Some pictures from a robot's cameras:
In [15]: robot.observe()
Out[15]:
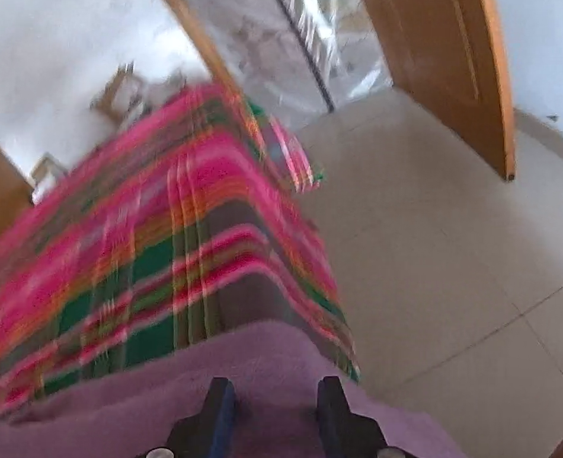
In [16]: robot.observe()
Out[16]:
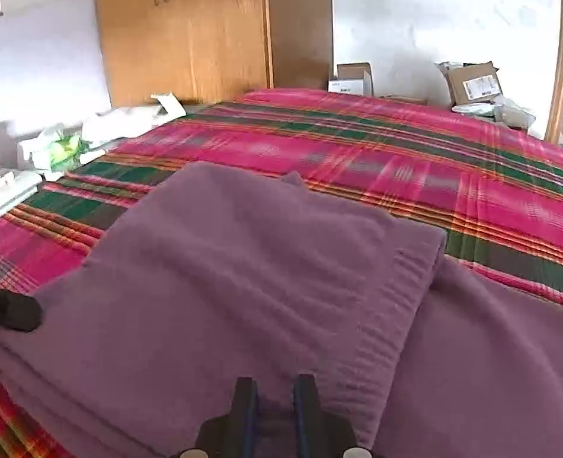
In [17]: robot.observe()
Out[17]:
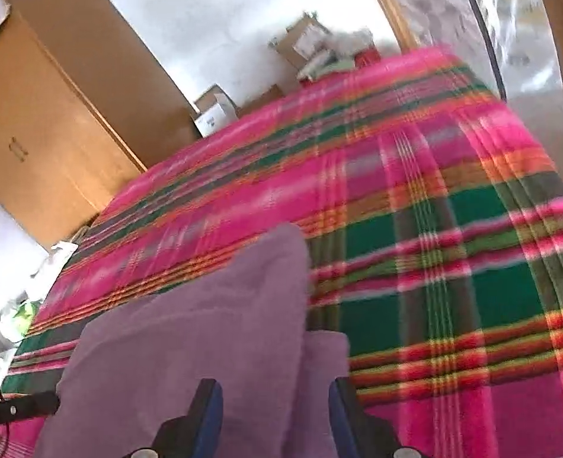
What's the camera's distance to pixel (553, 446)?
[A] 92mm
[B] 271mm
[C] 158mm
A
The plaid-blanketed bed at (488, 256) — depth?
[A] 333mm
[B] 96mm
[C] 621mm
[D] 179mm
D
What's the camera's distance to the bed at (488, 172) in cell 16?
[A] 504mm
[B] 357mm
B
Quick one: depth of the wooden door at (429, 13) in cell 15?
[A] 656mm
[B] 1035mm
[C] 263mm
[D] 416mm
B
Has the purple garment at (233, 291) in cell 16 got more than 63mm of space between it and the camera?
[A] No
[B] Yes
B
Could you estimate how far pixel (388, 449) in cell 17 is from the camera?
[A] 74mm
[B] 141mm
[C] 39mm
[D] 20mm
A
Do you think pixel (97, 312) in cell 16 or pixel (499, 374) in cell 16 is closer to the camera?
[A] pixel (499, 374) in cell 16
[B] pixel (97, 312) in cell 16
A
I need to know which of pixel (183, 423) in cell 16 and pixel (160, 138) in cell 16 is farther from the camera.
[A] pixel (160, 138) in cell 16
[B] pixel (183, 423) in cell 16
A
